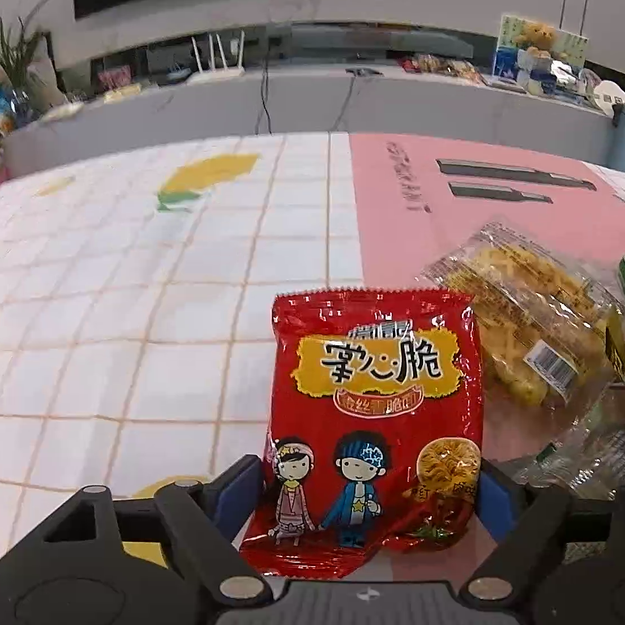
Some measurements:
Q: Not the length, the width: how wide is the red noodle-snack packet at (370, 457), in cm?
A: 6.5
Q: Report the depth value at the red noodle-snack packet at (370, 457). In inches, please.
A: 4.9
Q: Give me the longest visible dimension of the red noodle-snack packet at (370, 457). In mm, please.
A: 94
